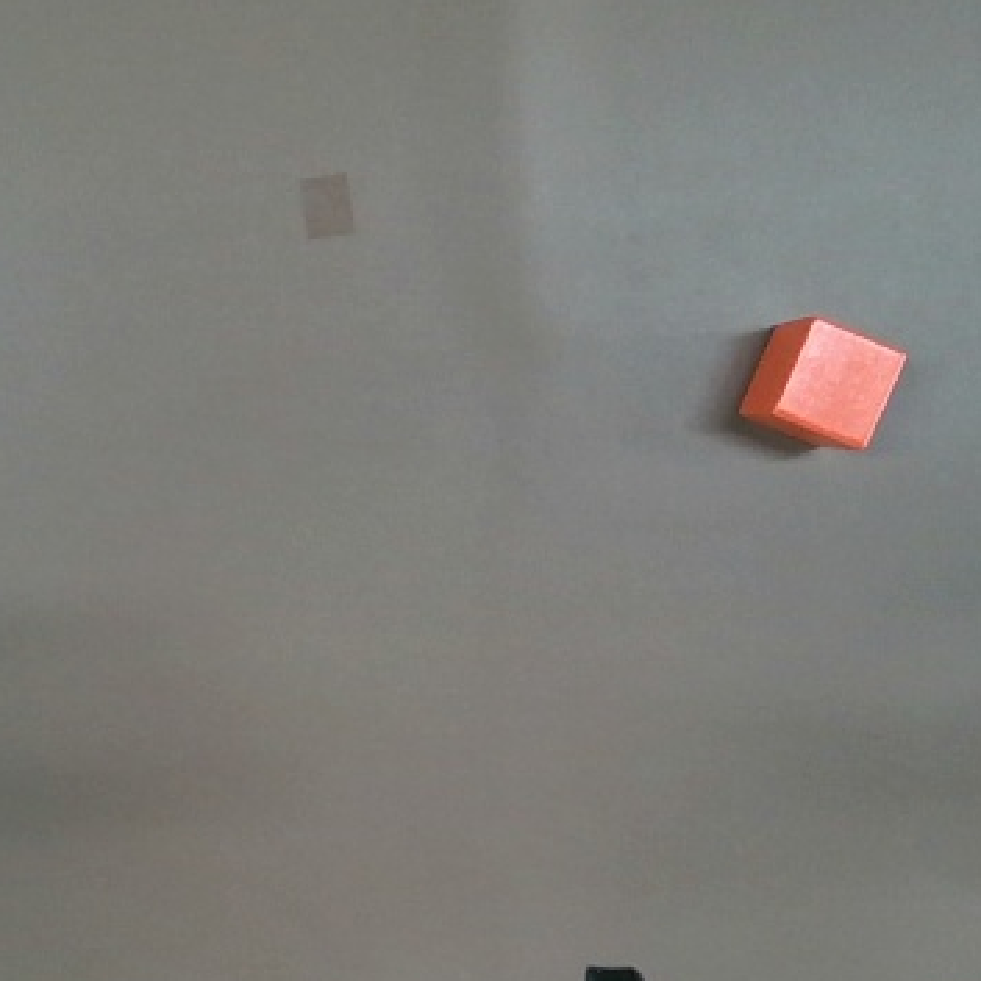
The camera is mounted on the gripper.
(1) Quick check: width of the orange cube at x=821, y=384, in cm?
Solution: roughly 5.8 centimeters
